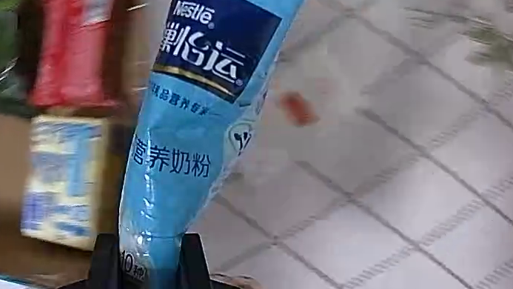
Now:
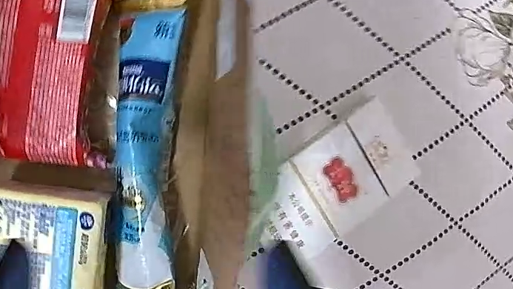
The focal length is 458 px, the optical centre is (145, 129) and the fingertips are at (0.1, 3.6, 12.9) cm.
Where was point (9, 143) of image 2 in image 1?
[59, 92]
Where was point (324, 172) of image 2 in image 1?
[283, 104]
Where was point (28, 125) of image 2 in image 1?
[70, 79]
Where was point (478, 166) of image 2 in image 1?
[434, 96]
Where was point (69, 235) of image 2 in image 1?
[85, 142]
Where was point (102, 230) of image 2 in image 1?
[106, 139]
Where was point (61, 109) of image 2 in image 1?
[89, 66]
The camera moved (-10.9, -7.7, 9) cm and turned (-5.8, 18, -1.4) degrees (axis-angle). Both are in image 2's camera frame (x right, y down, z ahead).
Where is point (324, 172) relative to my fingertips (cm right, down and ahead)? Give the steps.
Match in image 1: (283, 104)
Lens distortion: significant, but it mostly cancels in the depth
Without the rotation = (283, 104) rotated by (5.8, -18, 1.4) degrees = (137, 60)
Disparity in x = 137 − 324 = -187 px
Pixels from centre = 137 − 145 = -8 px
Depth = (focal length × move right − pixels from centre × move ahead) ÷ disparity = (458 × (-10.9) − (-8) × 9) ÷ (-187) = (-4992.2 − (-72)) ÷ (-187) = -4920.2 ÷ (-187) = 26.3 cm
Right of the camera ≈ 10.9 cm
Down from the camera ≈ 2.6 cm
Offset = (right, down, depth) − fingertips = (10.9, 2.6, 26.3) − (0.1, 3.6, 12.9) = (10.8, -1.0, 13.4) cm
Would the fingertips close on that exact spot? no
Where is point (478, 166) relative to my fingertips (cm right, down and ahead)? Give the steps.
Match in image 1: (434, 96)
Lens distortion: too large to triangulate
Depth by eye ≈ 25.6 cm
Right of the camera ≈ 23.2 cm
Down from the camera ≈ 2.5 cm
Offset = (right, down, depth) − fingertips = (23.2, 2.5, 25.6) − (0.1, 3.6, 12.9) = (23.1, -1.1, 12.7) cm
Would the fingertips close on that exact spot? no
